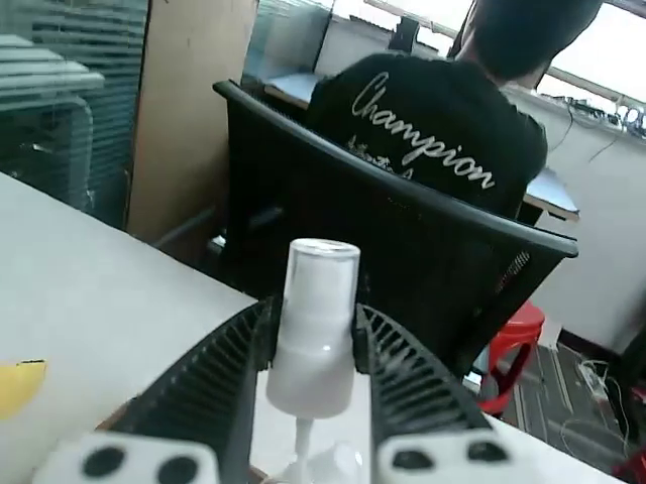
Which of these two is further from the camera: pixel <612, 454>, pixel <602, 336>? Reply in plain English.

It would be pixel <602, 336>.

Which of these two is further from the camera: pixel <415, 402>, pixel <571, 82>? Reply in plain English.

It would be pixel <571, 82>.

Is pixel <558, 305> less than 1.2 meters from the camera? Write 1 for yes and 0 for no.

0

